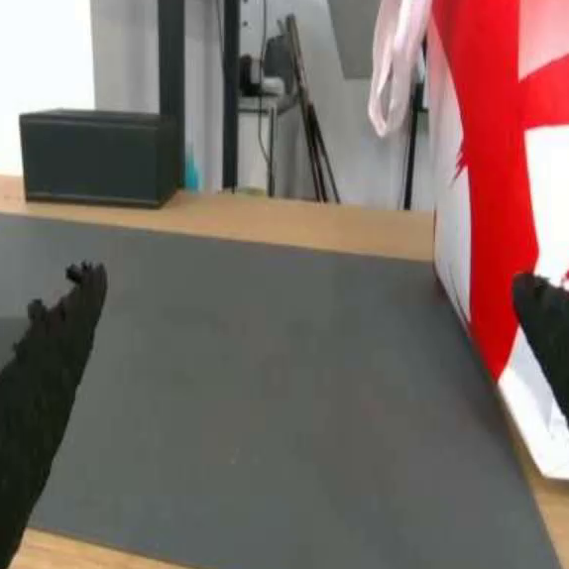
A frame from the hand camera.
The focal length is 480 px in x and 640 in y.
Before I go further, how long is the small black box at pixel <82, 156>?
A. 418 mm
B. 223 mm
C. 784 mm
B. 223 mm
Work out how far the small black box at pixel <82, 156> is from the camera's viewpoint.
A. 355 mm
B. 187 mm
C. 673 mm
C. 673 mm
